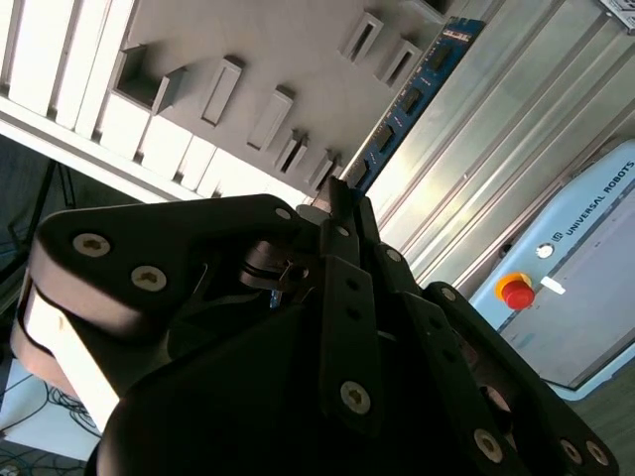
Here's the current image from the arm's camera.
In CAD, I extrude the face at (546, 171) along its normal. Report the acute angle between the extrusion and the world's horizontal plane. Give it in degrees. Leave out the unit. 90
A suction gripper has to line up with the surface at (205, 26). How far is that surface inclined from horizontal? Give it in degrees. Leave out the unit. 1
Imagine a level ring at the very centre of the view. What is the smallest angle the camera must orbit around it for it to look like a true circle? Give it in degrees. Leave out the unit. 32
